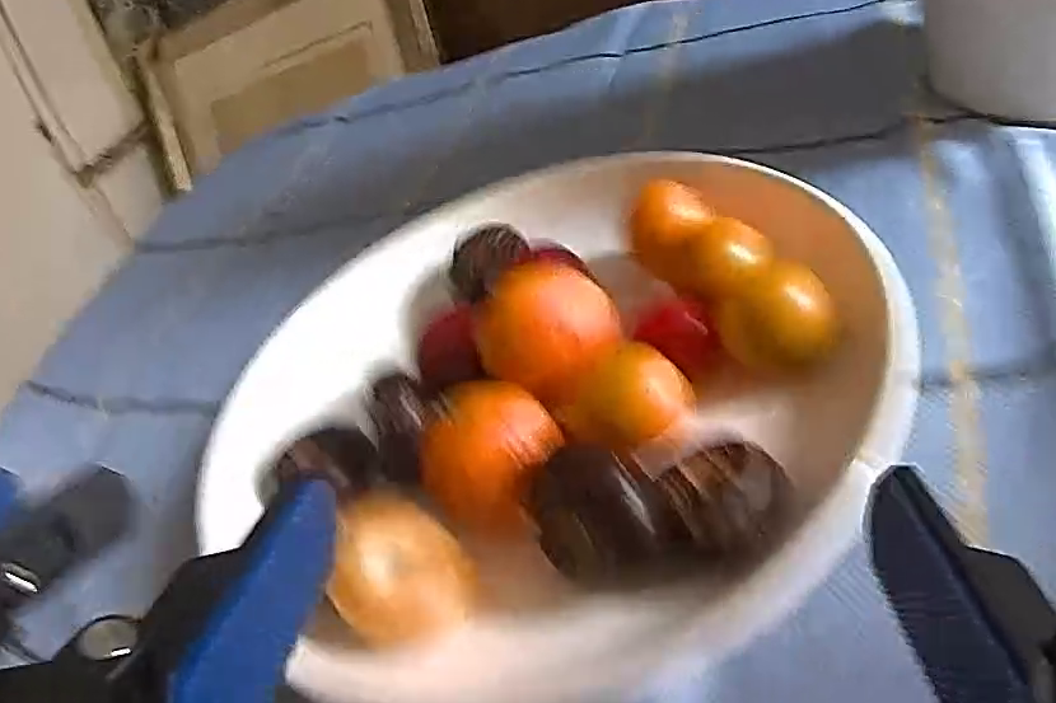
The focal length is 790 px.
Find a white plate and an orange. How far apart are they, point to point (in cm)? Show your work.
White plate: at (547, 651), depth: about 20.3 cm
Orange: at (547, 324), depth: about 25.5 cm
Difference across the image: about 9.0 cm
Depth difference = 25.5 - 20.3 = 5.2 cm
Total distance = sqrt(difference across the image^2 + depth difference^2) = sqrt(9.0^2 + 5.2^2) = 10.4 cm
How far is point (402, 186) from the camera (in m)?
0.505
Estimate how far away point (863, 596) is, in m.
0.195
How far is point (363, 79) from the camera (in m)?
1.243
